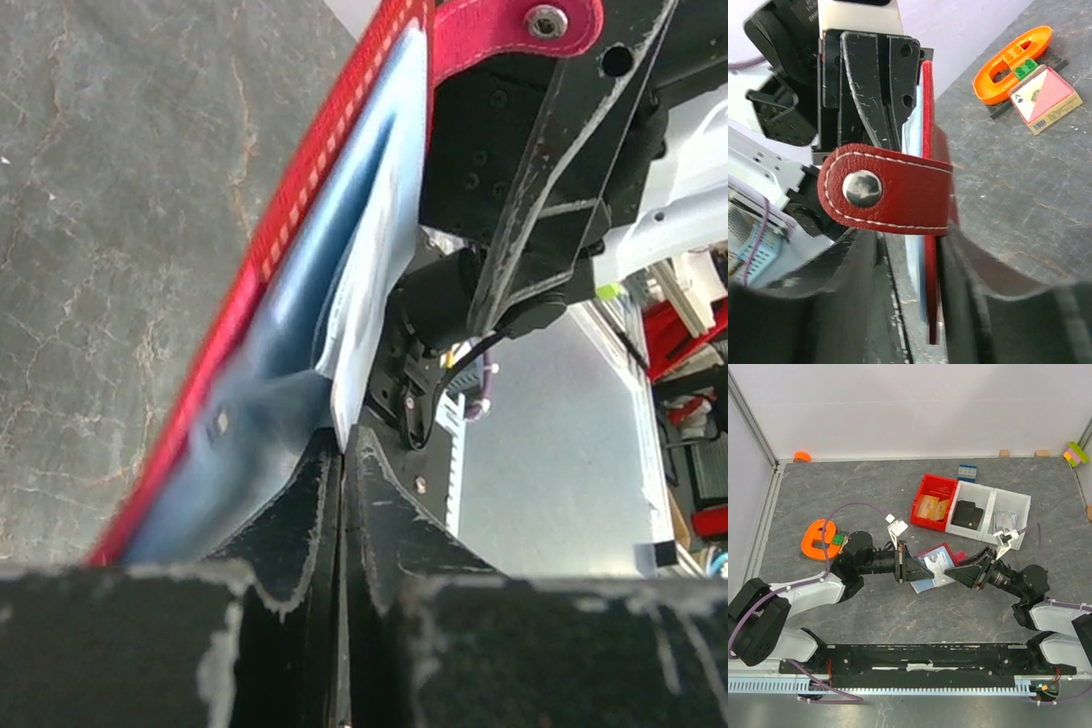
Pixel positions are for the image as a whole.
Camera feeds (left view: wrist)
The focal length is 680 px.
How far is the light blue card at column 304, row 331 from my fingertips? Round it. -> approximately 0.03 m
